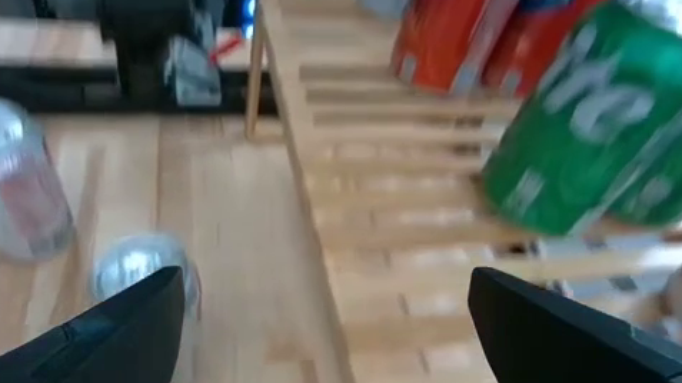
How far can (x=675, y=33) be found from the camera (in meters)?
0.19

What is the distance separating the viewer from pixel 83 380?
5.9cm

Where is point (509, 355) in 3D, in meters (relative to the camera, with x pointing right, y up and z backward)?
(0.033, -0.032, -0.093)

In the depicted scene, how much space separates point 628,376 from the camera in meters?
0.07

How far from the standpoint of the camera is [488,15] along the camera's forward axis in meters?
0.30

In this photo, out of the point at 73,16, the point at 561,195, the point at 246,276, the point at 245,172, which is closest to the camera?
the point at 561,195

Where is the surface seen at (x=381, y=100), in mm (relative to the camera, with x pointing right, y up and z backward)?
(27, 62, -329)

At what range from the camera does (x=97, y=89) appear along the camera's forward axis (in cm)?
49.8

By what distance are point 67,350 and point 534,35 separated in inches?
13.16

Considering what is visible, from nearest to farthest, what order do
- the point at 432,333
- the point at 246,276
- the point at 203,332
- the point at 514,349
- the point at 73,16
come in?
the point at 514,349 → the point at 432,333 → the point at 203,332 → the point at 246,276 → the point at 73,16

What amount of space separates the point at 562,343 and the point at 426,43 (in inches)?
10.39

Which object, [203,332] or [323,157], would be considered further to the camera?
[203,332]

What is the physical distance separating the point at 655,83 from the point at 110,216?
404 millimetres

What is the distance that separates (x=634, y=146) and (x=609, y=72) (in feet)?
0.12

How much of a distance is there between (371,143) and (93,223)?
0.883ft

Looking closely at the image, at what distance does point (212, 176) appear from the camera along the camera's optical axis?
1.548 feet

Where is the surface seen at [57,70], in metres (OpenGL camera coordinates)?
(-0.320, 0.137, -0.500)

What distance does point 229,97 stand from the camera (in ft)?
1.75

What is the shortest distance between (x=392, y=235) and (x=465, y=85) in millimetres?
147

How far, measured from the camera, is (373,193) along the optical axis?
0.875 ft

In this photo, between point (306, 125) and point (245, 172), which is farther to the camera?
point (245, 172)

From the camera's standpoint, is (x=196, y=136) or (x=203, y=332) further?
(x=196, y=136)

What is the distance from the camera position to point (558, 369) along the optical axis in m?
0.08
